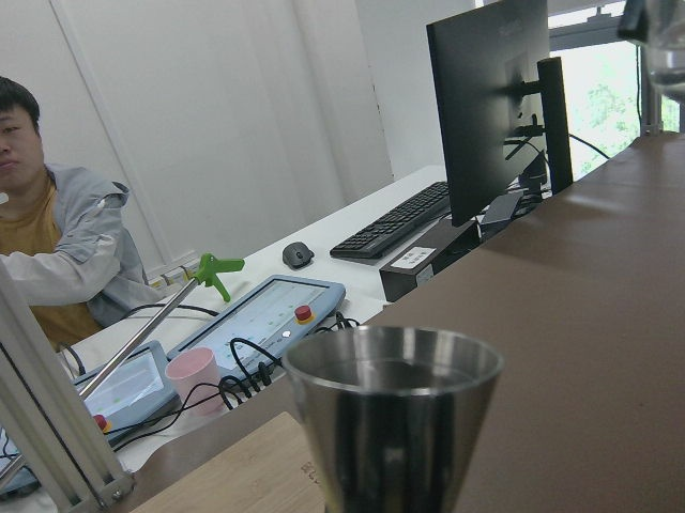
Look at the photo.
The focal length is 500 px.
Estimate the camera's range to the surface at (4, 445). approx. 76.7 centimetres
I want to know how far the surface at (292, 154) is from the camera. approx. 269.9 centimetres
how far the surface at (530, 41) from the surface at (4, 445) approx. 114.4 centimetres
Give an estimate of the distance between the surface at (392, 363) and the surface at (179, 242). approx. 250.7 centimetres
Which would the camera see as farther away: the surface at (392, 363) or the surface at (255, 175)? the surface at (255, 175)
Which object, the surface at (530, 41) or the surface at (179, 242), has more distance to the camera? the surface at (179, 242)
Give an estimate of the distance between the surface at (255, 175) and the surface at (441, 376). approx. 261.6 centimetres
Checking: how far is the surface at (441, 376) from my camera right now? approx. 11.7 centimetres
